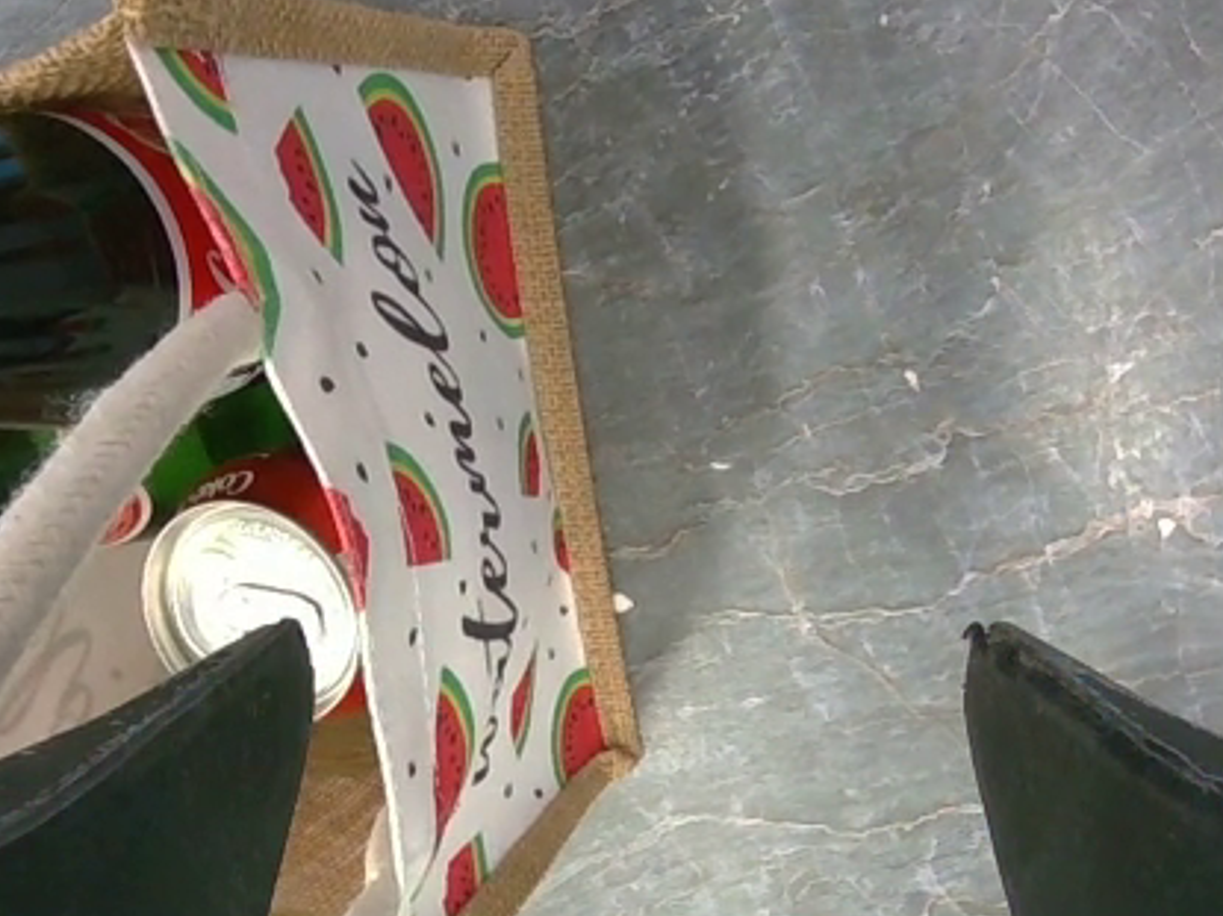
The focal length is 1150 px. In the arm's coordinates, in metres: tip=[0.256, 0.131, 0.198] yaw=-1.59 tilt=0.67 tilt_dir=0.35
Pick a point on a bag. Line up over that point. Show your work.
Bag: pixel (422, 375)
Going straight down, the gripper lands at: (819, 421)
Offset right in the image ≈ -0.074 m
Offset up in the image ≈ 0.023 m
Image right, in the arm's axes = (cos(yaw), sin(yaw)) = (cos(-1.59), sin(-1.59)) = (-0.019, -1.000)
Image up, in the arm's axes = (-sin(yaw), cos(yaw)) = (1.000, -0.019)
Move = offset right * image right + offset up * image up = -0.074 * (-0.019, -1.000) + 0.023 * (1.000, -0.019) = (0.024, 0.074) m
New position = tip + move = (0.256, 0.131) + (0.024, 0.074) = (0.280, 0.205) m
Distance to move = sqrt(0.024^2 + 0.074^2) = 0.078 m
Lined up before moving (within 0.02 m)? 0.078 >= 0.02, so no
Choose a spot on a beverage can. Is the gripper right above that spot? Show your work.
Beverage can: pixel (231, 566)
Going straight down, the gripper lands at: (819, 421)
Offset right in the image ≈ -0.112 m
Offset up in the image ≈ -0.017 m
Image right, in the arm's axes = (cos(yaw), sin(yaw)) = (cos(-1.59), sin(-1.59)) = (-0.019, -1.000)
Image up, in the arm's axes = (-sin(yaw), cos(yaw)) = (1.000, -0.019)
Move = offset right * image right + offset up * image up = -0.112 * (-0.019, -1.000) + (-0.017) * (1.000, -0.019) = (-0.015, 0.112) m
New position = tip + move = (0.256, 0.131) + (-0.015, 0.112) = (0.241, 0.243) m
Distance to move = sqrt((-0.015)^2 + 0.112^2) = 0.113 m
Lined up (within 0.02 m)? 0.113 >= 0.02, so no
